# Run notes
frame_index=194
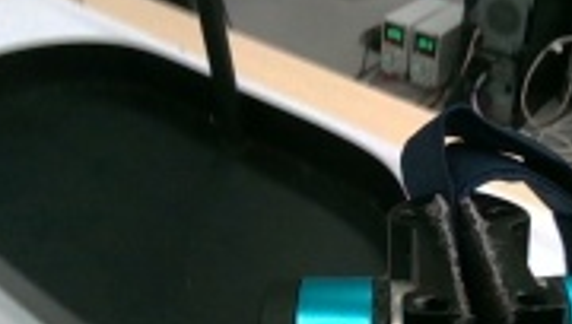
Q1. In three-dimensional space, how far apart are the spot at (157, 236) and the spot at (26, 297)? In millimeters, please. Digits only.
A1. 67

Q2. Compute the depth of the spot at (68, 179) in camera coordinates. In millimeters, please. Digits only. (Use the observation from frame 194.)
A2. 377

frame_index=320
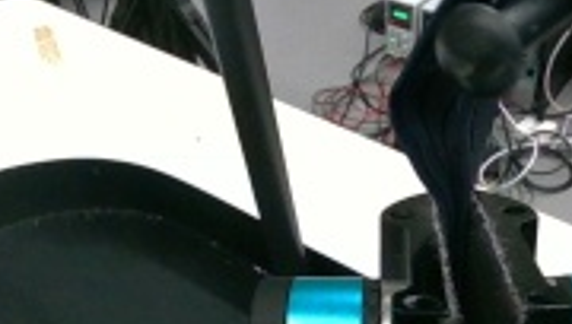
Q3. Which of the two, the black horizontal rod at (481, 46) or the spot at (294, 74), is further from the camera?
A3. spot at (294, 74)

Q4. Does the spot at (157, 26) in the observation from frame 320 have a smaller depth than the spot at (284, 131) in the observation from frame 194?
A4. No.

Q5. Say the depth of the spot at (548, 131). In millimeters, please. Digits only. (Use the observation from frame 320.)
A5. 1435

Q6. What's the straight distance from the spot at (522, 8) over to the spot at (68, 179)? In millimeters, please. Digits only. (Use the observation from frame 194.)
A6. 1276

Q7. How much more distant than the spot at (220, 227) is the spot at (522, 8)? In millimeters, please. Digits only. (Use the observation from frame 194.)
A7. 1108

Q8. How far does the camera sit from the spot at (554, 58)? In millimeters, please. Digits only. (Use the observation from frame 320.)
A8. 1417

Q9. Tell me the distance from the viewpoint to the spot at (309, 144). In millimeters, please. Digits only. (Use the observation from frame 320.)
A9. 375

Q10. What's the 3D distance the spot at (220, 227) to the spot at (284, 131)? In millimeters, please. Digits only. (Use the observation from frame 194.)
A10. 64

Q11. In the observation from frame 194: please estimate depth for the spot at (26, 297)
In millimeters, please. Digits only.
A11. 285

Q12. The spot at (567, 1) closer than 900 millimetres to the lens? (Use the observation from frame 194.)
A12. No.

